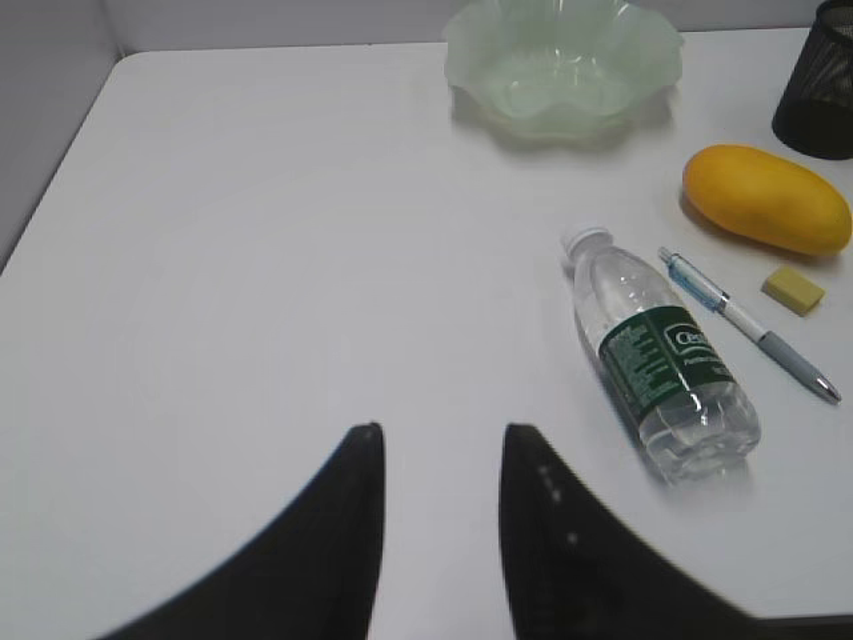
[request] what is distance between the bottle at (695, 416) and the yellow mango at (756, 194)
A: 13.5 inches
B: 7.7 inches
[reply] B
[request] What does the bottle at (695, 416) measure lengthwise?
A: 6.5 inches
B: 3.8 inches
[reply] A
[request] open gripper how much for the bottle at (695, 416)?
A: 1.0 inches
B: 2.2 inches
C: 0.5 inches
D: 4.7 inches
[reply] B
